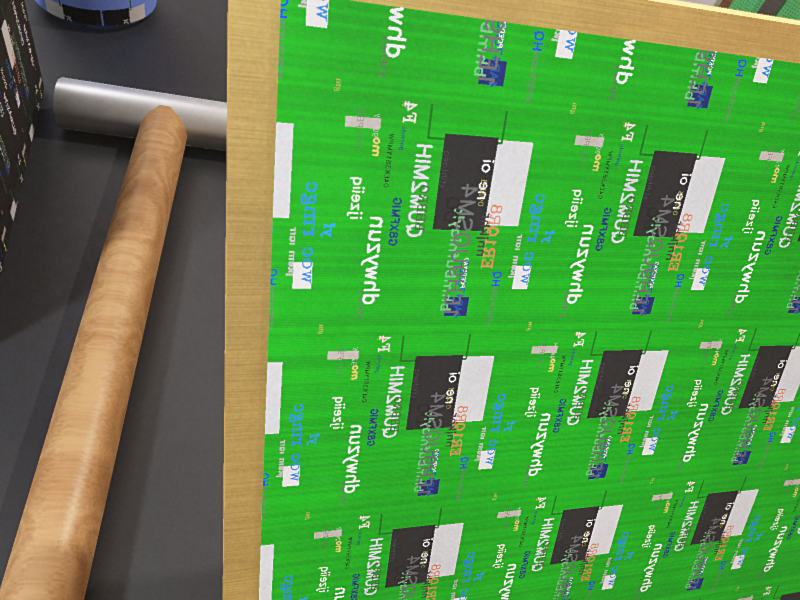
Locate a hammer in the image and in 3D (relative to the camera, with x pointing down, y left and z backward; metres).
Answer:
(104, 331), at (0.013, 0.118, -0.250)

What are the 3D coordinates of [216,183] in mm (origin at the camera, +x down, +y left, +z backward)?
(-65, 103, -351)

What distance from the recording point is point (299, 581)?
16.7 cm

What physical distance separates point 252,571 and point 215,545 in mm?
81

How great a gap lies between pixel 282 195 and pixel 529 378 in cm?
7.9

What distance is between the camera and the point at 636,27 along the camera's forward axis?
13.5 cm

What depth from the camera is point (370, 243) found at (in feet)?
0.447

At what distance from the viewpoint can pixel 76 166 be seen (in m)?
0.335

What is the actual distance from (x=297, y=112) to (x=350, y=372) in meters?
0.060

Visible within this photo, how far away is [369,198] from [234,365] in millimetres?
47

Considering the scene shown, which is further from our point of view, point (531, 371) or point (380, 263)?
point (531, 371)

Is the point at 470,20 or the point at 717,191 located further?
the point at 717,191

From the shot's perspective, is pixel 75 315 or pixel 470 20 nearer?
pixel 470 20

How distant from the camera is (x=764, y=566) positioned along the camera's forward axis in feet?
0.735

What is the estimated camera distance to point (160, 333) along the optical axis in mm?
284

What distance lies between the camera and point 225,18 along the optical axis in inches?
18.00

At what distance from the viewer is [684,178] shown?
0.152 m

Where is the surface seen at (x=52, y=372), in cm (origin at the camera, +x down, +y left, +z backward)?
(3.0, 14.4, -26.1)
